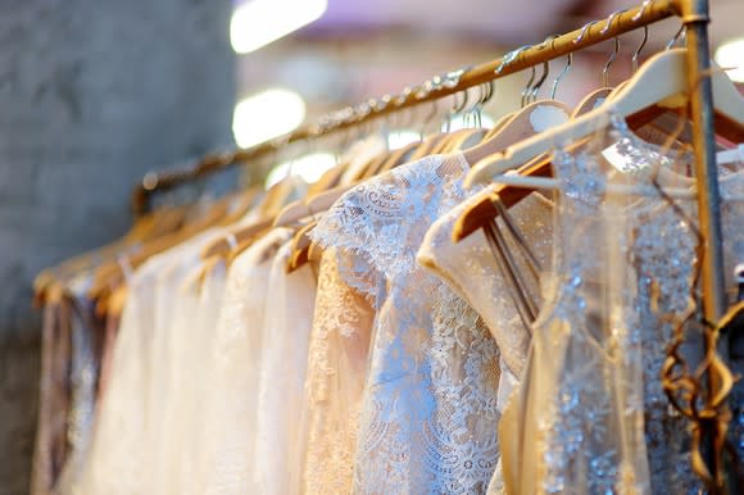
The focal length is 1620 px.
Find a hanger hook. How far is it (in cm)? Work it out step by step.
Location: (616, 46)
Edges: (606, 86), (616, 10)
Apparent size = sqrt((616 - 606)**2 + (86 - 10)**2) = 77 px
True size ~ 9.5 cm
Distance from the camera = focal length * true size / apparent size = 1620 * 9.5 / 77 = 199.9 cm
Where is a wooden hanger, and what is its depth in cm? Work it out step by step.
Location: (110, 250)
Edges: (33, 290), (186, 208)
Apparent size = sqrt((186 - 33)**2 + (290 - 208)**2) = 174 px
True size ~ 35.9 cm
Distance from the camera = focal length * true size / apparent size = 1620 * 35.9 / 174 = 334.2 cm
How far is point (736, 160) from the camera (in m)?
1.937
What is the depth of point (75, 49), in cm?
358.3
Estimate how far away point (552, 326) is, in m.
1.773
